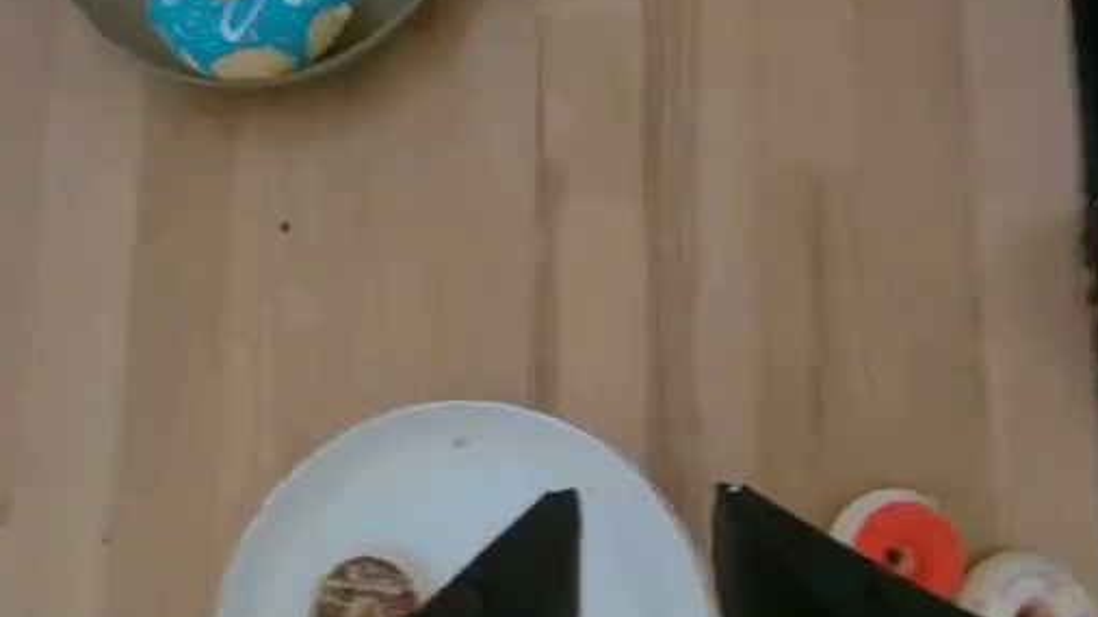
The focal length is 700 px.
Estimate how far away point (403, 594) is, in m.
0.296
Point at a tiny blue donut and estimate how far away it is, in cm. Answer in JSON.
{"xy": [245, 31], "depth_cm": 31.4}
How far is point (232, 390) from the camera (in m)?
0.328
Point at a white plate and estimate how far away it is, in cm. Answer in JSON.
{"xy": [412, 490], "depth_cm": 30.2}
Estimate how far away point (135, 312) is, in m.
0.337
